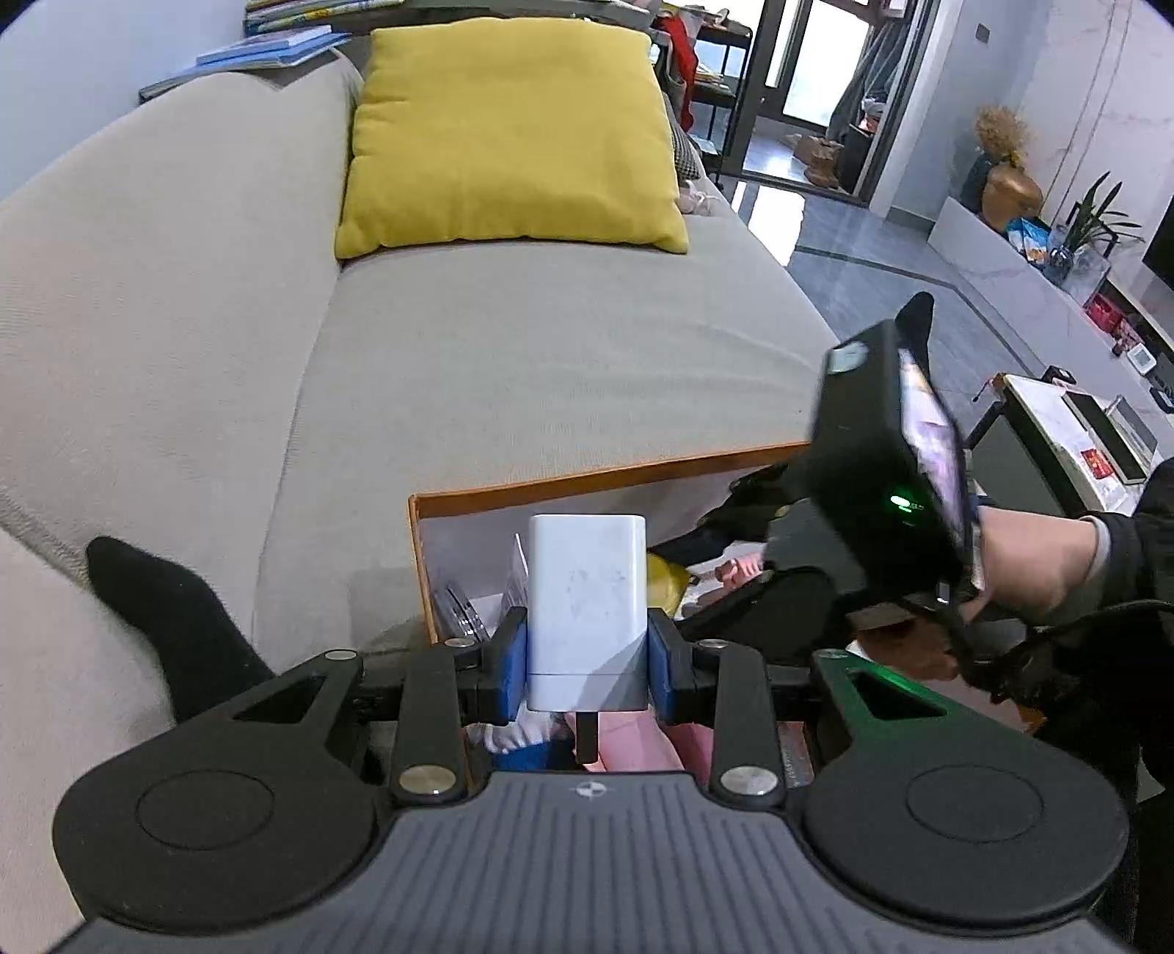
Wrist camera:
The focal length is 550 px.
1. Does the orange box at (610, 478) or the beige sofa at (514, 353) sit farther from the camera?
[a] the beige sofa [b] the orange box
a
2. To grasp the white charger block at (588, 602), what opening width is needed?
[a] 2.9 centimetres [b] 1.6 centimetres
a
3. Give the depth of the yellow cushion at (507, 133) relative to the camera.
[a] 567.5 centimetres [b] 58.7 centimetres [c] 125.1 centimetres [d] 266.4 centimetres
b
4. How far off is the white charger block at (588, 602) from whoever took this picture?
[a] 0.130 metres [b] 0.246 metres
a
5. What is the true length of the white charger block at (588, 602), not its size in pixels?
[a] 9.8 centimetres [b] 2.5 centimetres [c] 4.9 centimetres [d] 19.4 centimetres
c
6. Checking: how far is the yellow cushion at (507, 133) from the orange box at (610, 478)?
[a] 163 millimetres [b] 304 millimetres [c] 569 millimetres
c
